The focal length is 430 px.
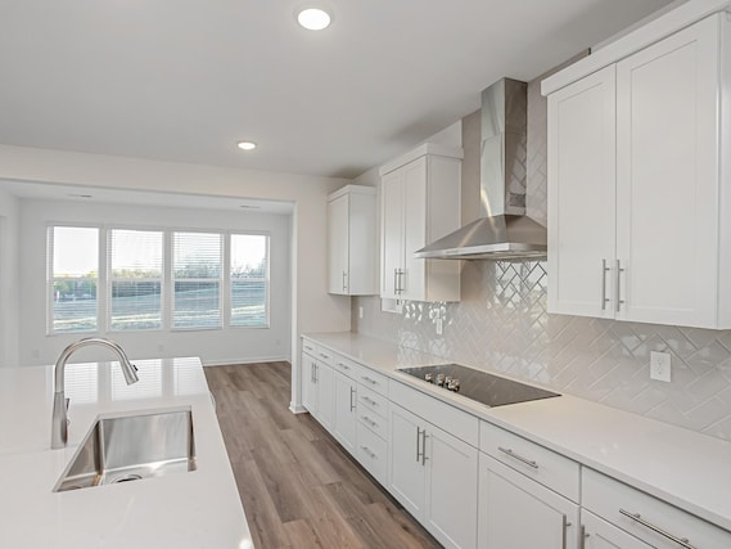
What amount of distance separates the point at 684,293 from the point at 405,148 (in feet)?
8.89

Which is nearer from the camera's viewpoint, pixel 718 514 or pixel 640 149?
pixel 718 514

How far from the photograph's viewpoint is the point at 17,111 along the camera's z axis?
2857 mm

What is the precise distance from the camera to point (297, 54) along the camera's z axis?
7.21 ft

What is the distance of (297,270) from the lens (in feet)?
15.3

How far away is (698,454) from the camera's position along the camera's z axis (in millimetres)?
1514

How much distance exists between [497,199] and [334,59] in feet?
3.99

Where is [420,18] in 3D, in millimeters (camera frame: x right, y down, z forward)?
(244, -1138, 1906)

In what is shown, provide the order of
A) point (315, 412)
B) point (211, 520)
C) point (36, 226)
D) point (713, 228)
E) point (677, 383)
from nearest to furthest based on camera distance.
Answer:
point (211, 520), point (713, 228), point (677, 383), point (315, 412), point (36, 226)

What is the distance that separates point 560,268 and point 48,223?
6.92m

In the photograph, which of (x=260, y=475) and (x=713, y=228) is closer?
(x=713, y=228)

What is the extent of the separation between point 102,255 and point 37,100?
169 inches

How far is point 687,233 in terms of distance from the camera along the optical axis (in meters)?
1.50

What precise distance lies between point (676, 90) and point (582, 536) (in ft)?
5.22

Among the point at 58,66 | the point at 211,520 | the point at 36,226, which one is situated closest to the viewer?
the point at 211,520

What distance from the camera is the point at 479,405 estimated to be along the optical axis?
202cm

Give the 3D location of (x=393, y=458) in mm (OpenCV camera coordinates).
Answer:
(179, 1180, 2748)

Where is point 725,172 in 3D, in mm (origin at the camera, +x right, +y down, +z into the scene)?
(1168, -330, 1426)

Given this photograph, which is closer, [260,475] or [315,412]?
[260,475]

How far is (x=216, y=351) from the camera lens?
713cm

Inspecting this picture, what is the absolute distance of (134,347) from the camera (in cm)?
661

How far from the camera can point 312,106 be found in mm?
2863

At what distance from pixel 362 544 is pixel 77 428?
159 cm
